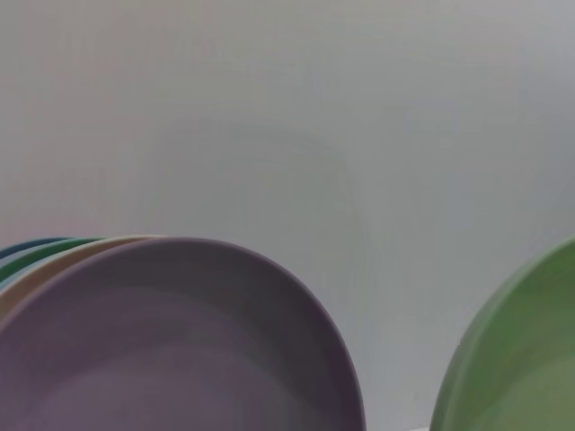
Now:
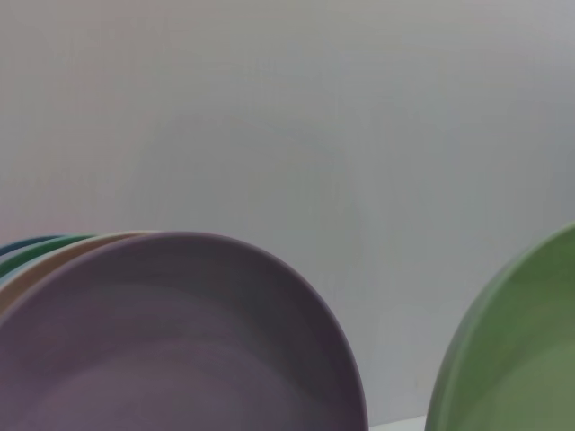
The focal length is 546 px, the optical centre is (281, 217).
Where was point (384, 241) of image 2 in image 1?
[388, 251]
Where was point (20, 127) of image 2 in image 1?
[29, 129]
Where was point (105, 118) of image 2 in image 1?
[113, 122]
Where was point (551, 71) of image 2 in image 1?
[558, 86]
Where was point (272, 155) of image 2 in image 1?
[278, 163]
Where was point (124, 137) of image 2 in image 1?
[132, 142]
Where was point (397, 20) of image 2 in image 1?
[406, 31]
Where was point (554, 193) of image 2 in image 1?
[559, 208]
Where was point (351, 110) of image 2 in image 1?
[358, 120]
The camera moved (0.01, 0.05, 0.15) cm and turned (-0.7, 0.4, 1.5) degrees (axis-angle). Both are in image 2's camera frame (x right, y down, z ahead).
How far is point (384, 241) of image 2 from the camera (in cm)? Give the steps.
Match in image 1: (388, 251)
Lens distortion: small
Corrected for the turn = (388, 251) rotated by (0.7, -0.4, -1.5) degrees = (385, 242)
Disparity in x = 385 − 384 = 1 px, too small to triangulate
Estimated depth ≈ 50.6 cm
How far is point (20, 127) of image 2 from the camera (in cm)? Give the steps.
Match in image 1: (29, 129)
Lens distortion: small
Corrected for the turn = (29, 129) rotated by (0.7, -0.4, -1.5) degrees = (22, 129)
Disparity in x = 22 − 20 = 2 px, too small to triangulate
Estimated depth ≈ 40.9 cm
